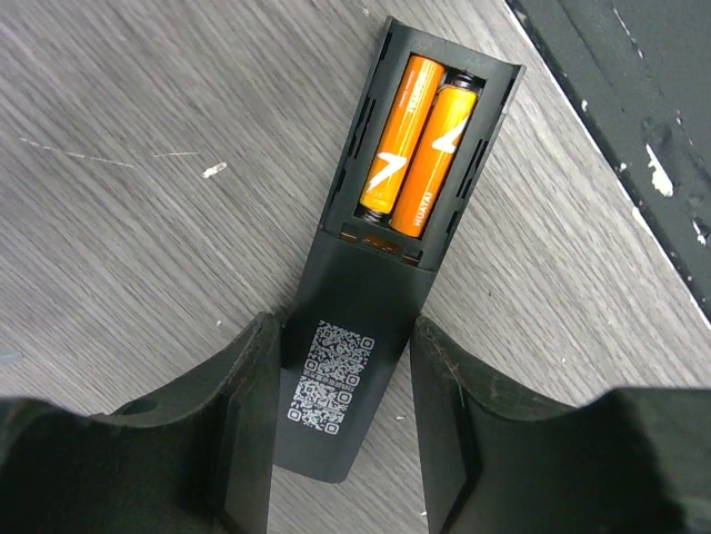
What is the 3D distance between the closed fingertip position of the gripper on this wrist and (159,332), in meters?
0.07

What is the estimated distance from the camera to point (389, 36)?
0.383 feet

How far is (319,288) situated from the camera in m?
0.13

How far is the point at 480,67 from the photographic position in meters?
0.12

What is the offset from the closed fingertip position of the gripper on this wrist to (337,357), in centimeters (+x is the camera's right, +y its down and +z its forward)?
(-0.3, 1.0, -0.8)

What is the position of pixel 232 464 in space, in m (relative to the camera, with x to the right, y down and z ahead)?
(-0.023, 0.037, 0.082)

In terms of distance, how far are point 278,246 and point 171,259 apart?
0.124ft

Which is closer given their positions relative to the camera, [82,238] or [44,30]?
[44,30]

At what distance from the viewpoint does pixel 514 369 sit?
0.514 ft

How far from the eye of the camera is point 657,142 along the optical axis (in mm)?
128

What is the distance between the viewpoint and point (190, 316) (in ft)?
0.51

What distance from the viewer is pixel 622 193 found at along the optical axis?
13.4 cm

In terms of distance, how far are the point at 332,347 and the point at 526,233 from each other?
0.236 ft

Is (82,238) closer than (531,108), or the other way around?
(531,108)

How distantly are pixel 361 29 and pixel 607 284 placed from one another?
11.2 cm

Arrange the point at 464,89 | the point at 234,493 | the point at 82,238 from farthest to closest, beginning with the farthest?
the point at 82,238
the point at 464,89
the point at 234,493

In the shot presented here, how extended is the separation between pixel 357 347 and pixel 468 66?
8.8 centimetres

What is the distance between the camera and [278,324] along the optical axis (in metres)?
0.13

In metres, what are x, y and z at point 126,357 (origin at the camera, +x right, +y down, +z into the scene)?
(-0.087, 0.033, 0.164)

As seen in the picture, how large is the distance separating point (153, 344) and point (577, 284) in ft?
0.50

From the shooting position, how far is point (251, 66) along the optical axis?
0.419ft

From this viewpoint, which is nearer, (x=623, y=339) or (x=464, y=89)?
(x=464, y=89)

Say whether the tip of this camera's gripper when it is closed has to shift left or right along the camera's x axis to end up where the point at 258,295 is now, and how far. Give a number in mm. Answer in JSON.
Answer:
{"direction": "left", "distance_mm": 31}

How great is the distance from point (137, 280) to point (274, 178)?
63 millimetres

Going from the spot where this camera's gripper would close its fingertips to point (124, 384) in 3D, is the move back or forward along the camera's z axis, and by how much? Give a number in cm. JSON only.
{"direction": "forward", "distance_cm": 1.8}

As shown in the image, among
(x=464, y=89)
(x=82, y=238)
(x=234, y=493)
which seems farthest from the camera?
(x=82, y=238)

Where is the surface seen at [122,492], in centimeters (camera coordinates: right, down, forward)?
(-2.7, 2.6, 5.0)
